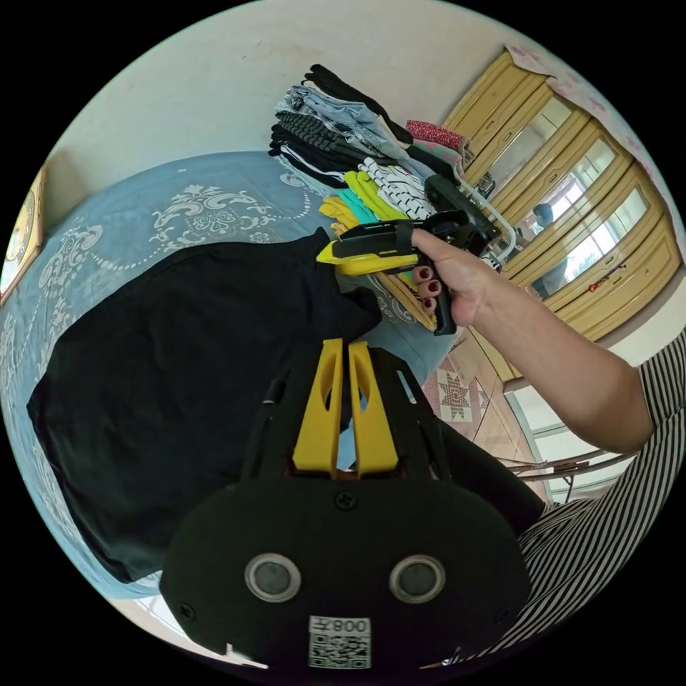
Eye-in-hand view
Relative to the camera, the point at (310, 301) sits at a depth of 0.40 m.
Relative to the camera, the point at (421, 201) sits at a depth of 0.39 m.
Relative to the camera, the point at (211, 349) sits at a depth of 0.29 m.
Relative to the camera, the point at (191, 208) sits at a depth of 0.39 m.
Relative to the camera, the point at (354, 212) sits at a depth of 0.48 m.
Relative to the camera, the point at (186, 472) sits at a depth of 0.20 m.
